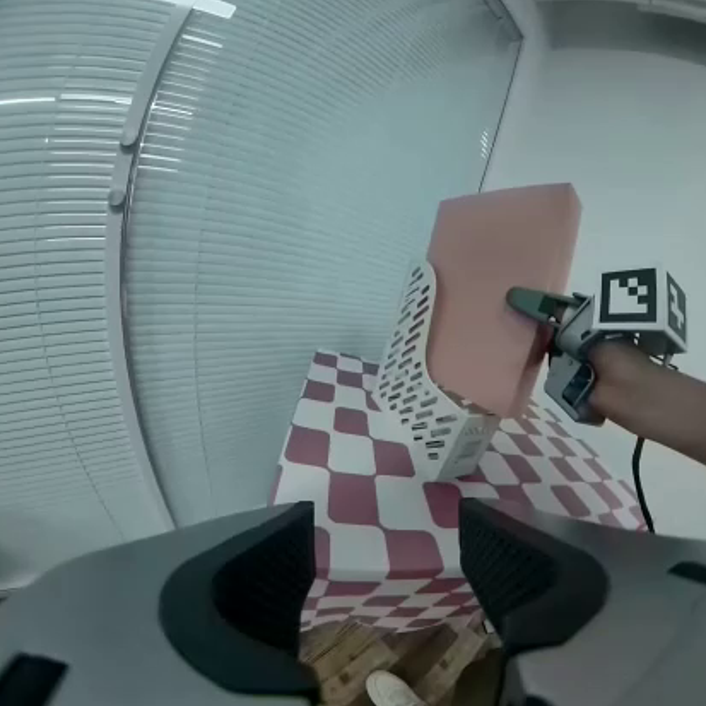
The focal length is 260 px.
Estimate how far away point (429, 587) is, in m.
0.269
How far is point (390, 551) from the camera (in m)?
0.259
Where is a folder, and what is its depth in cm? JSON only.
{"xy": [498, 291], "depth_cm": 33.3}
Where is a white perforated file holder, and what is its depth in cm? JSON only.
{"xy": [416, 378], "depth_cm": 43.9}
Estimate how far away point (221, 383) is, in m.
0.609
